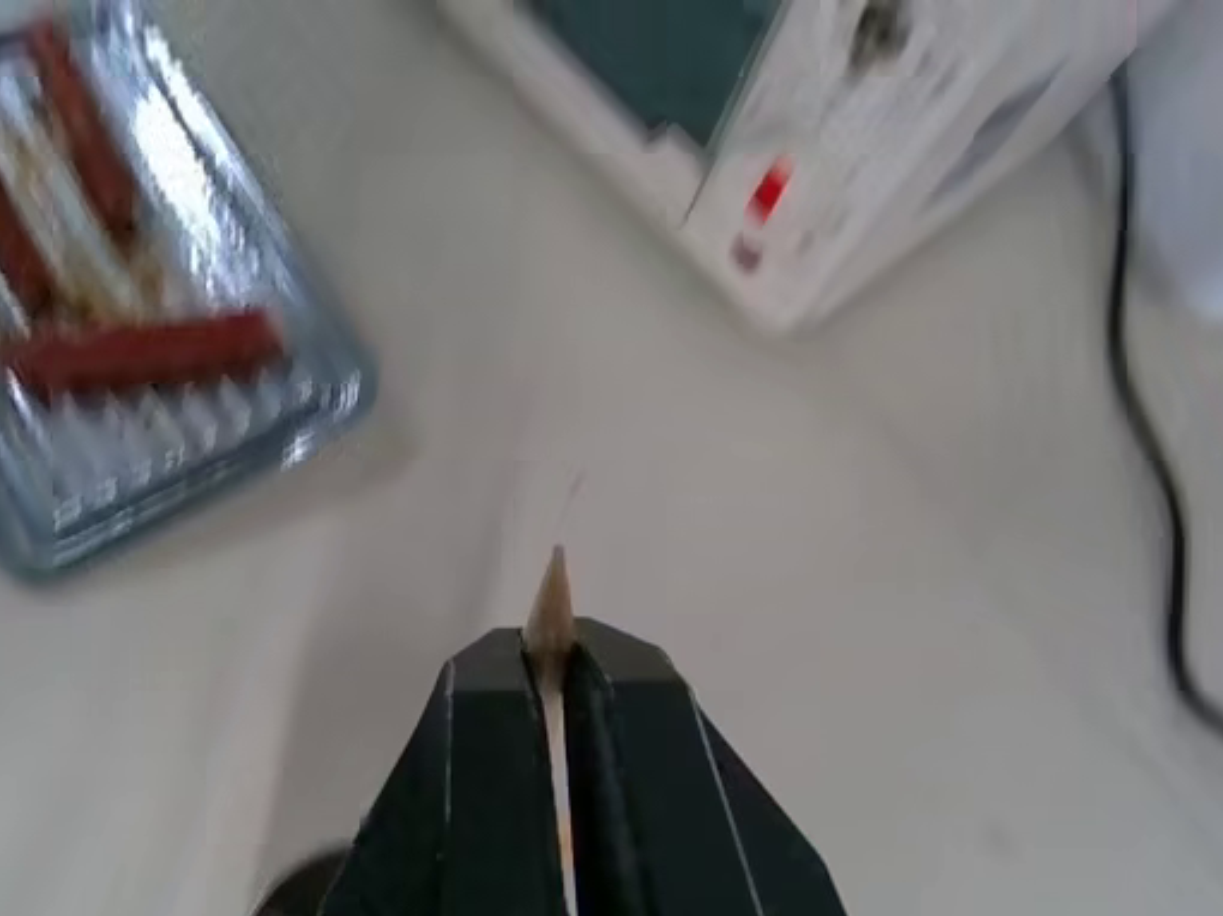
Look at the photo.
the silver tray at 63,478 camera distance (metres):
0.314
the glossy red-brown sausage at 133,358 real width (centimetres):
2.0
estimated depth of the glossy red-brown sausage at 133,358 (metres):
0.320
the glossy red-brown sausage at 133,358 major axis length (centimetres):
8.7
